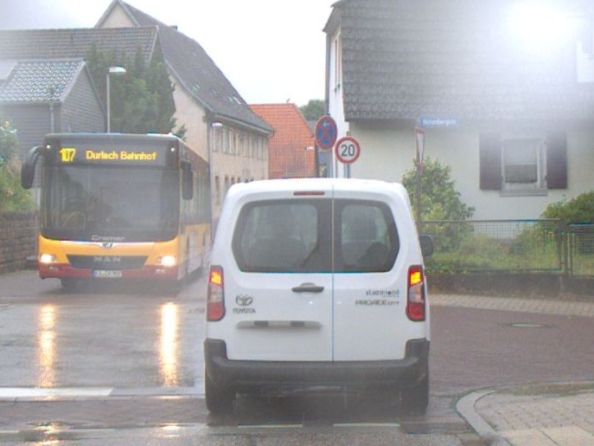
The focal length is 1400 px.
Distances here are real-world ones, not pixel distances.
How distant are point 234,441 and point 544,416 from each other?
7.92 feet

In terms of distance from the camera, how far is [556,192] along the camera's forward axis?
3260 cm

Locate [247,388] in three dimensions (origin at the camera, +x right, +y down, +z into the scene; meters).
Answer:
(-0.37, 1.19, 10.57)

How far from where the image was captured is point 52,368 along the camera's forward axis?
545 inches

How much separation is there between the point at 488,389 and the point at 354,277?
2525 mm

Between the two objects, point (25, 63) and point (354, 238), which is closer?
point (354, 238)

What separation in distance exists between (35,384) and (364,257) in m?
3.98

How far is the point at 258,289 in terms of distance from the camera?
10538 millimetres

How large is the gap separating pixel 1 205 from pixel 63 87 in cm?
1476

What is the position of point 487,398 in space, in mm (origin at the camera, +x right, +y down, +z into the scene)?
(1614, 1418, 11832)

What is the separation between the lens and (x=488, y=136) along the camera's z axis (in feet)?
107

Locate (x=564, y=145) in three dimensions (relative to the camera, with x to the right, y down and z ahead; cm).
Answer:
(627, -173, 3250)

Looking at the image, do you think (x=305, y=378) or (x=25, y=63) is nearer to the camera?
(x=305, y=378)

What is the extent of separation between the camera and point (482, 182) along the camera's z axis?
32.5m

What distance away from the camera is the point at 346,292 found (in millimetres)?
10415

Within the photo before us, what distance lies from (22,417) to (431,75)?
23.3 meters

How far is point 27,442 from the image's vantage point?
998 cm

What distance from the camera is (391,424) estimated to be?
1042cm

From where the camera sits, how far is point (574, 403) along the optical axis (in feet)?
36.9

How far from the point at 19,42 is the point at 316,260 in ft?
186
